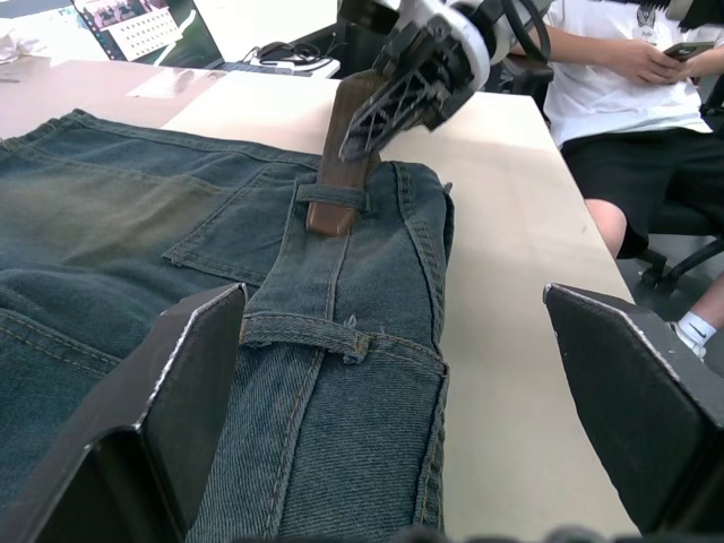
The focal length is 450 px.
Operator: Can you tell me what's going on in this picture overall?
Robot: A pair of blue denim trousers lies on a pale table, and a robotic gripper holds a brown object that passes through a loop of the fabric. Two dark gripper fingers frame the foreground. In the background there is a laptop, and someone in a white top and black shorts sits holding a phone.
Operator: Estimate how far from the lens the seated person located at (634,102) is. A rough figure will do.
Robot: around 974mm
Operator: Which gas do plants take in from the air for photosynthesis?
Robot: Plants take in carbon dioxide for photosynthesis.
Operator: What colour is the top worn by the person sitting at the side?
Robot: The person's top is white.
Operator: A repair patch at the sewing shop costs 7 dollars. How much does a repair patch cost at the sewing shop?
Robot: A repair patch costs 7 dollars.
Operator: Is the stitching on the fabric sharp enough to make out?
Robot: Yes, the stitched seams on the fabric can be seen clearly.
